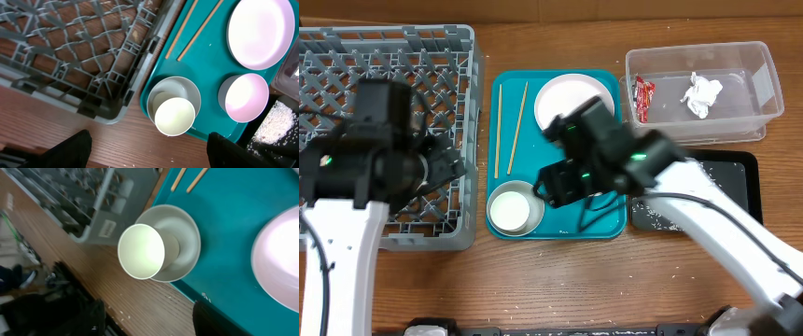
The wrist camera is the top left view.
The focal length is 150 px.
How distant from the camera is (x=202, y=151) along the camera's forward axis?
0.42 m

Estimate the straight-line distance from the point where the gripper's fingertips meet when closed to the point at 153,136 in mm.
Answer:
301

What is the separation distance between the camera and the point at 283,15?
0.37 m

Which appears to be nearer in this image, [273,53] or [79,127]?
[79,127]

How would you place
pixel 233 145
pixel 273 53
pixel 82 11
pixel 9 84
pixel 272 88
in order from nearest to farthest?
1. pixel 233 145
2. pixel 9 84
3. pixel 82 11
4. pixel 273 53
5. pixel 272 88

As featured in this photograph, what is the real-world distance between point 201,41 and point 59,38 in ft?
1.00

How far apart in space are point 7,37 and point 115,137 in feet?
0.95

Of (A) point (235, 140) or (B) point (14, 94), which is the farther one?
(A) point (235, 140)

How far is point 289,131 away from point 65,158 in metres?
0.62

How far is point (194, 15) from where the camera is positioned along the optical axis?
0.34 metres

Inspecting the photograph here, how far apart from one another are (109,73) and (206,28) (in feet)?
0.80

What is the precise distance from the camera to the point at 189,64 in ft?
1.18

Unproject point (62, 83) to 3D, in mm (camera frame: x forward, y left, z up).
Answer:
(301, 175, 1)

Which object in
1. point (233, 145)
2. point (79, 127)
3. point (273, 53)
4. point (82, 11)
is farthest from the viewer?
point (273, 53)

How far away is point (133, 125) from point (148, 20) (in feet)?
0.79

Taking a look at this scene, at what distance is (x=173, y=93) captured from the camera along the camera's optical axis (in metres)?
0.36

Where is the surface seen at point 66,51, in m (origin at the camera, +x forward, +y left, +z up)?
(0.297, 0.164, 0.066)

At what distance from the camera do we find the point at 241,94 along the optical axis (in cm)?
38.9

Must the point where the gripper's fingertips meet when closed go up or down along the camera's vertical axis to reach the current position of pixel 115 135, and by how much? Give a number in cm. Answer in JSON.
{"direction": "down", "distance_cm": 8.7}

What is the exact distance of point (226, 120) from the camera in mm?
411

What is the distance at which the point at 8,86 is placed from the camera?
0.21 metres

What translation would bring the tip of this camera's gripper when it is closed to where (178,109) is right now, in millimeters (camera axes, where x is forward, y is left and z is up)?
(182, -53, -11)

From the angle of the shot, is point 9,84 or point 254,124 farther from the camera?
point 254,124

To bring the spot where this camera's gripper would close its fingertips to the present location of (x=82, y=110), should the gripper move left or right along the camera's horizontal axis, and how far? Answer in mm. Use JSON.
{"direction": "left", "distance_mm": 108}

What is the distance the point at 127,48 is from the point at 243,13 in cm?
28.5

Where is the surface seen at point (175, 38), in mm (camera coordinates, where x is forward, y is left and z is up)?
(338, -58, 101)

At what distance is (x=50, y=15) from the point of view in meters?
0.28
